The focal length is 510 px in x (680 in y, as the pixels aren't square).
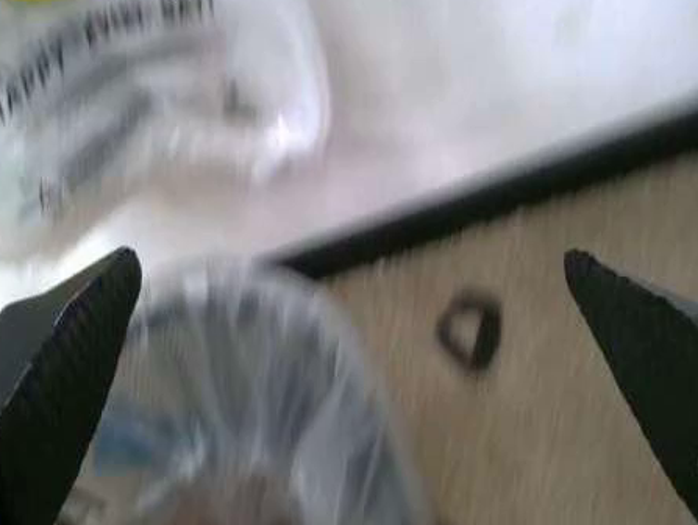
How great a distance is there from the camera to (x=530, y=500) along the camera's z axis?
423 mm

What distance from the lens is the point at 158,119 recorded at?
1.381 feet

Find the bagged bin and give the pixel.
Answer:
[255,424]

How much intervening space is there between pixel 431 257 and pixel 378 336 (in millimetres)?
87

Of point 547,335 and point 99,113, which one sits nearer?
point 99,113

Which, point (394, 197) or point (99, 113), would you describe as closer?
point (99, 113)

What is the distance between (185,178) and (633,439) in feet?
1.374

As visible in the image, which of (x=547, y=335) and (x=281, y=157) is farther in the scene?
(x=547, y=335)

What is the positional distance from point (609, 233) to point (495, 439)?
0.611 feet

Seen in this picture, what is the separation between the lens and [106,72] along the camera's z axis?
391mm

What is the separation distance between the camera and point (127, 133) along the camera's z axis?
412mm

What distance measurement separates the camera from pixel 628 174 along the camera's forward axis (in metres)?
0.520

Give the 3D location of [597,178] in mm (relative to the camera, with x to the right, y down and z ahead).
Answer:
(241, -61, 523)

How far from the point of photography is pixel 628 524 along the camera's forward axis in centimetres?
39.5

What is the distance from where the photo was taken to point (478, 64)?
44.6cm

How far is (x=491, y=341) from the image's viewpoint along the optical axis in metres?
0.495

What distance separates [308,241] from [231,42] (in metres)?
0.236

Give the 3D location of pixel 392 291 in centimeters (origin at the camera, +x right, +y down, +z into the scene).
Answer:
(4.5, 2.4, 55.9)
